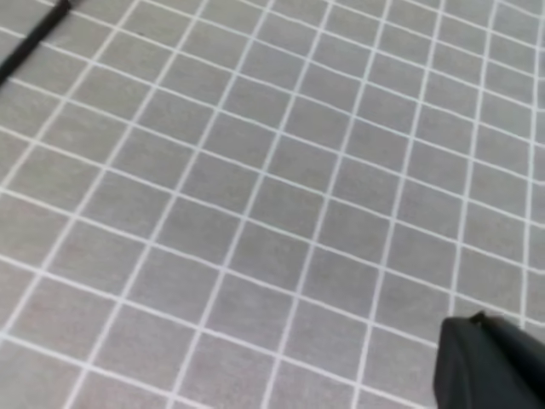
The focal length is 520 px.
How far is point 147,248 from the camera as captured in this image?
1.323ft

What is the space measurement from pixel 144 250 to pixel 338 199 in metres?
0.175

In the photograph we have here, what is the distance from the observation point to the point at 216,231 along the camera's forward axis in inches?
16.61

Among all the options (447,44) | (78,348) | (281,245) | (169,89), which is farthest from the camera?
(447,44)

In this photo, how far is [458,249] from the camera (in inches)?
17.86

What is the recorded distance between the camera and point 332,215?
45.0 centimetres

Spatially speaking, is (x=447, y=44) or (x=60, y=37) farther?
(x=447, y=44)

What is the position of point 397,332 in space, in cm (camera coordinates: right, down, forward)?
(10.4, 8.8, 40.2)

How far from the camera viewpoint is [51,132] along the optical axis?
443 mm

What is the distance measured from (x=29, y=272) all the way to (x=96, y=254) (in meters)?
0.047

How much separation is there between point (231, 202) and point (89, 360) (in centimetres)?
16.7

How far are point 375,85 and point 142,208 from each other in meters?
0.283

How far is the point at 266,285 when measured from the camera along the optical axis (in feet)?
1.321

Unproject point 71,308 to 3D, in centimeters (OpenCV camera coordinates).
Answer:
(-13.5, 6.2, 36.7)

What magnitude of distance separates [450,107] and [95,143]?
1.184 feet

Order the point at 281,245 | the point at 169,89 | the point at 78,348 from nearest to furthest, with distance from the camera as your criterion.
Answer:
the point at 78,348 < the point at 281,245 < the point at 169,89

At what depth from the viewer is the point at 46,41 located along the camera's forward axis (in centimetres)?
49.2

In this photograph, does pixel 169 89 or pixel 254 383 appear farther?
pixel 169 89

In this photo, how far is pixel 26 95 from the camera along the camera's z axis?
45.5cm

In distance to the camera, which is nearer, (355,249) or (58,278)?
(58,278)

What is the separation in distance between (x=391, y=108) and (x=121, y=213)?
0.293 meters

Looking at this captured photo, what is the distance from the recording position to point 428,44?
0.598 m

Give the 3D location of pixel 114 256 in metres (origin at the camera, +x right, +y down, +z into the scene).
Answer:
(-0.113, 0.028, 0.395)
